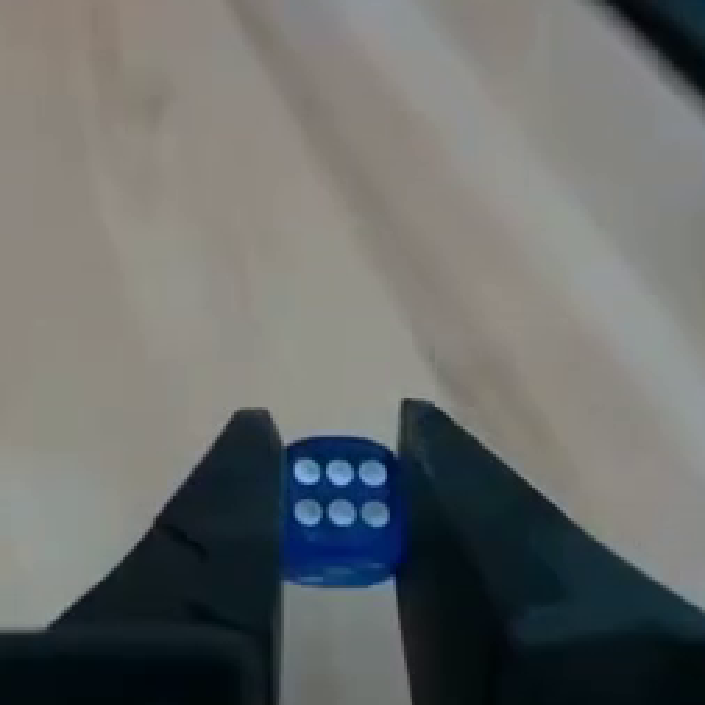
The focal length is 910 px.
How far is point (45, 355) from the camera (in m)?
0.163
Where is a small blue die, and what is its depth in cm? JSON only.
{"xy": [344, 505], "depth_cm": 9.0}
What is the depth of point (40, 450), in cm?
14.9
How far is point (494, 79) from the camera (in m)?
0.227
